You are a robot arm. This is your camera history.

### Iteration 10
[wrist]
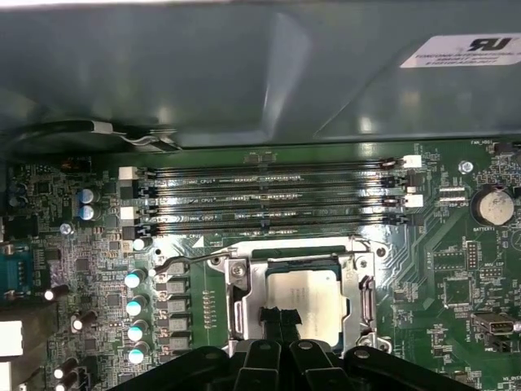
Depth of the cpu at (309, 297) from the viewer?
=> Roughly 17.8 cm from the viewpoint.
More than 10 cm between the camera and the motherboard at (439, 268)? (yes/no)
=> yes
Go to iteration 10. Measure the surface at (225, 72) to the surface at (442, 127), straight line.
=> The distance is about 12.9 cm.
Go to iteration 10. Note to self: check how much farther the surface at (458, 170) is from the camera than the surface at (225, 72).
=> By about 9.9 cm.

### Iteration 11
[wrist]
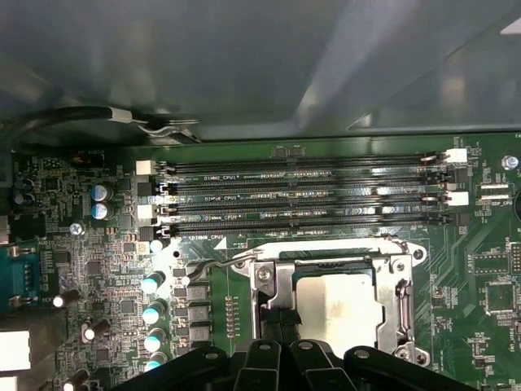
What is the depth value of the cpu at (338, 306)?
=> The camera is 16.3 cm from the cpu at (338, 306).
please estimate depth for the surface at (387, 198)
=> Approximately 16.9 cm.
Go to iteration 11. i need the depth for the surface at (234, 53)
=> Close to 8.0 cm.
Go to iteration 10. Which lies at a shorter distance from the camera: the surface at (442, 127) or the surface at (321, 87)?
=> Should be the surface at (321, 87).
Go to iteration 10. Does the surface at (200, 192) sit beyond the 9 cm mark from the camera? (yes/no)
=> yes
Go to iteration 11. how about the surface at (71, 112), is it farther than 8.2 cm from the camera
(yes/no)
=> yes
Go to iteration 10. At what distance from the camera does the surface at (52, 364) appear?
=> Roughly 18.1 cm from the viewpoint.
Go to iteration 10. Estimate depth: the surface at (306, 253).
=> That's 18.4 cm.
